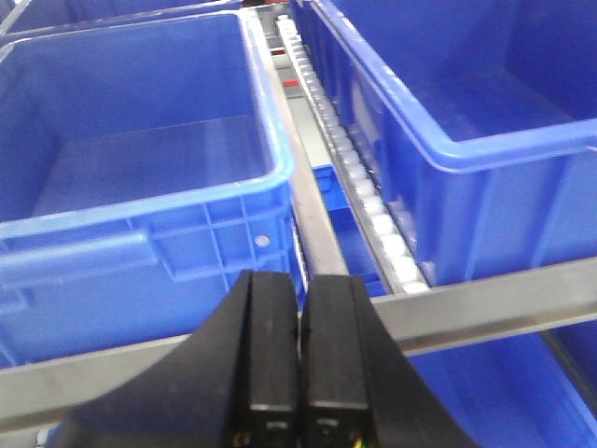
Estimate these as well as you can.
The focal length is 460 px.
Question: Measure the straight-line distance from pixel (x=472, y=380) to pixel (x=453, y=426). Use cm. Reply in plain English.
Answer: Best guess: 94.2 cm.

Question: Depth reading at pixel (x=100, y=148)? Use cm. Reply in plain English.
Answer: Its depth is about 68.9 cm.

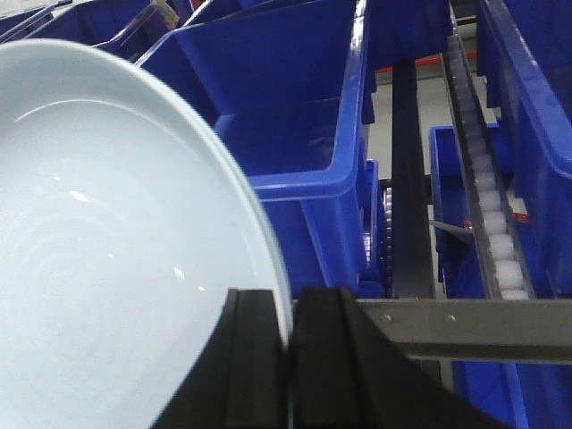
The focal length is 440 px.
Question: Measure the straight-line distance from pixel (x=222, y=38) to pixel (x=154, y=368). Use cm. Reply in plain English.
Answer: Best guess: 70.1 cm.

Question: Depth reading at pixel (x=222, y=38)? Use cm. Reply in plain English.
Answer: Its depth is about 76.2 cm.

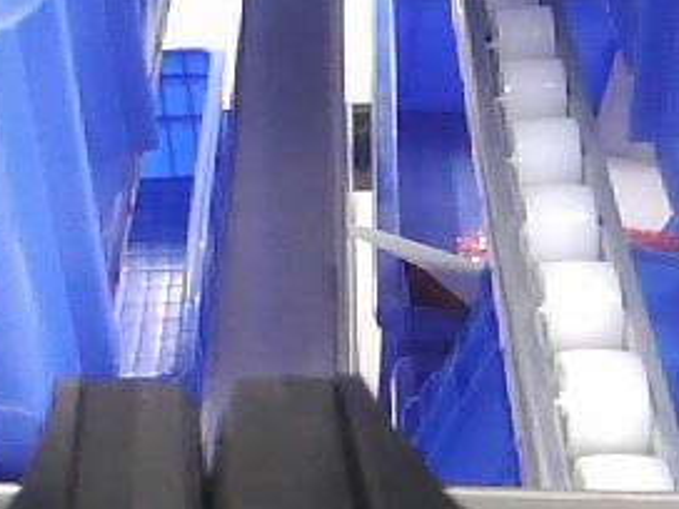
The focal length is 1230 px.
Question: Measure the straight-line distance from pixel (x=31, y=123) to pixel (x=310, y=338). Use cm. Reply in plain English.
Answer: Best guess: 10.8 cm.

Question: Depth reading at pixel (x=488, y=83)? Use cm. Reply in plain English.
Answer: Its depth is about 46.5 cm.

